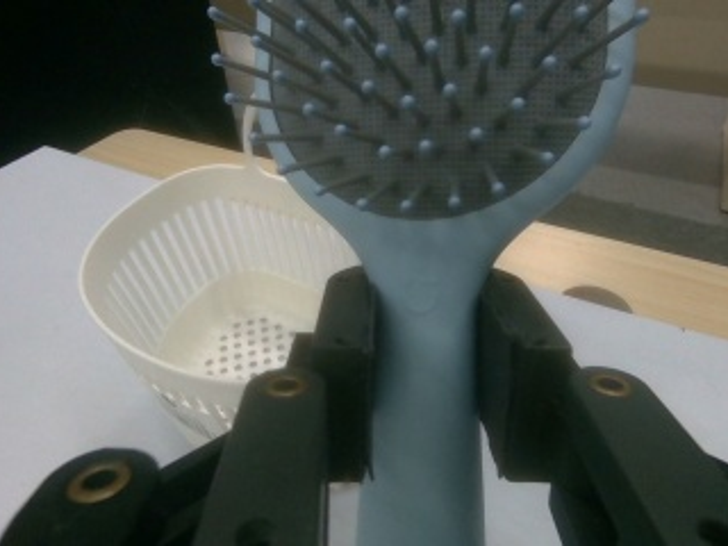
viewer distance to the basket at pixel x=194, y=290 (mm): 292
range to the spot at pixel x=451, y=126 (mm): 83
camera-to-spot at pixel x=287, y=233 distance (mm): 281
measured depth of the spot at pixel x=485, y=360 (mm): 87
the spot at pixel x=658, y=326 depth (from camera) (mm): 297
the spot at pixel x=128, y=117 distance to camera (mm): 1289
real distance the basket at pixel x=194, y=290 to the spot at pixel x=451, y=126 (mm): 240
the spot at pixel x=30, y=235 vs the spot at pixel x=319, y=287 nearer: spot at pixel x=319, y=287
